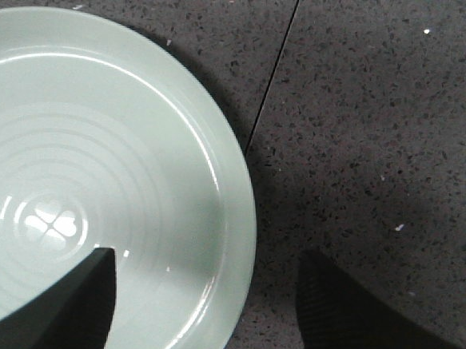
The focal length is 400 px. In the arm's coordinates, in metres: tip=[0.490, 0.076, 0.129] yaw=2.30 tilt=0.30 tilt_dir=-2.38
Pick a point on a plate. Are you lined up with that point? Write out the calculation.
Plate: pixel (92, 144)
Spot straight below the gripper: (209, 230)
Offset right in the image ~ -0.056 m
Offset up in the image ~ 0.041 m
Image right, in the arm's axes = (cos(yaw), sin(yaw)) = (cos(2.30), sin(2.30)) = (-0.666, 0.746)
Image up, in the arm's axes = (-sin(yaw), cos(yaw)) = (-0.746, -0.666)
Move = offset right * image right + offset up * image up = -0.056 * (-0.666, 0.746) + 0.041 * (-0.746, -0.666) = (0.007, -0.069) m
Target = tip + move = (0.490, 0.076) + (0.007, -0.069) = (0.497, 0.007) m
Distance to move = sqrt(0.007**2 + (-0.069)**2) = 0.069 m
Lined up (within 0.02 m)? 0.069 >= 0.02, so no
